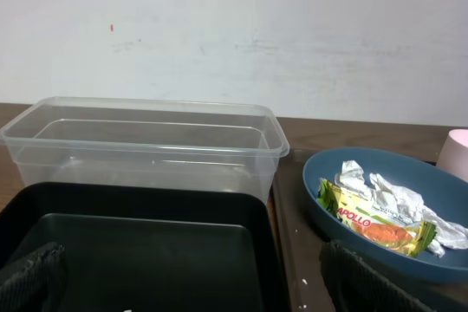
The black tray seen at (170, 250) is the target; the vertical direction the pink cup needs to travel in the image is down.
Carrying the pink cup to the black tray seen at (170, 250) means a horizontal move to the left in the frame.
